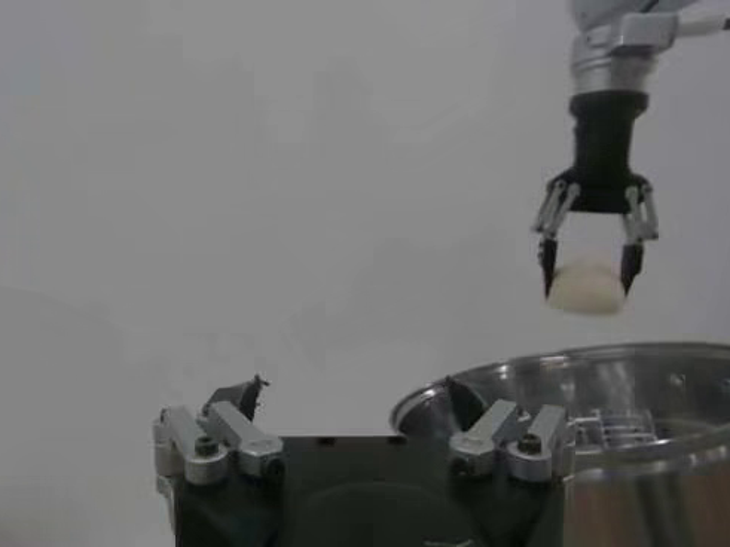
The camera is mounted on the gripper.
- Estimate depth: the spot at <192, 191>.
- 681 millimetres
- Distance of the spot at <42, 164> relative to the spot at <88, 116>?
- 92 millimetres
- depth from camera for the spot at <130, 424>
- 664 millimetres
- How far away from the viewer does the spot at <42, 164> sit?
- 644 millimetres
